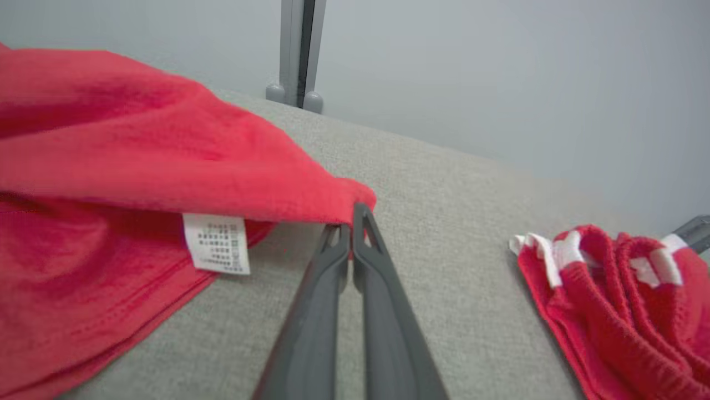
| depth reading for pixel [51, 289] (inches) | 3.7 |
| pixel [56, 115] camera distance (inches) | 4.3 |
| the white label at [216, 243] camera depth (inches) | 4.4 |
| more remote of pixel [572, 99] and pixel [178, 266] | pixel [572, 99] |
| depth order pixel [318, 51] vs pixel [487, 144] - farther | pixel [487, 144] |
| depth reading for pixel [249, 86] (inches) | 20.9 |
